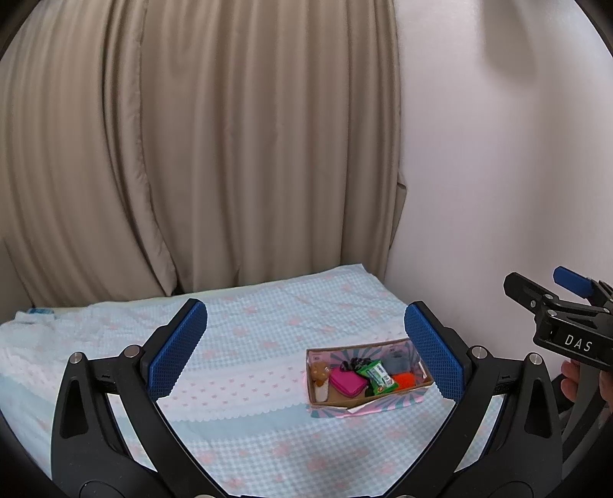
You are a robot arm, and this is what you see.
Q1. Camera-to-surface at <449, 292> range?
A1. Approximately 797 mm.

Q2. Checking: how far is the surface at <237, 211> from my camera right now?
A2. The depth is 924 mm.

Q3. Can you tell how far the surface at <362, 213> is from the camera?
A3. I'd estimate 1096 mm.

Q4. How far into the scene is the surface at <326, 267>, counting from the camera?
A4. I'd estimate 1136 mm.

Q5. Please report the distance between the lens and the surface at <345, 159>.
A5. I'd estimate 952 mm.

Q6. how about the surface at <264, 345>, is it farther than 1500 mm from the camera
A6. Nope.

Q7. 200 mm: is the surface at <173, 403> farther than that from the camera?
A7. Yep.

